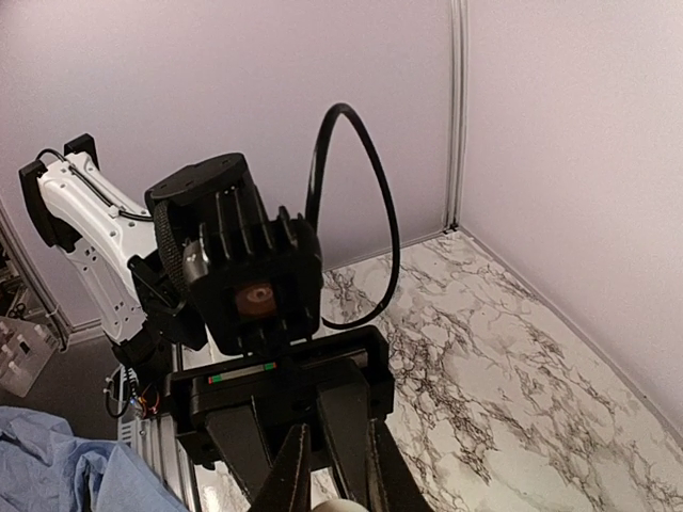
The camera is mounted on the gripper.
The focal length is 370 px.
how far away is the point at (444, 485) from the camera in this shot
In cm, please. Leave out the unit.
41.4
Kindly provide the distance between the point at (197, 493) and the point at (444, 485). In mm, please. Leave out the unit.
348
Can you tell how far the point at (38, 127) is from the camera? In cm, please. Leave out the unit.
49.9
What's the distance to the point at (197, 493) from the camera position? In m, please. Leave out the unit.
0.429
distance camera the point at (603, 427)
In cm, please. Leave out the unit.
42.6
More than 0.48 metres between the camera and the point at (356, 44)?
Yes.
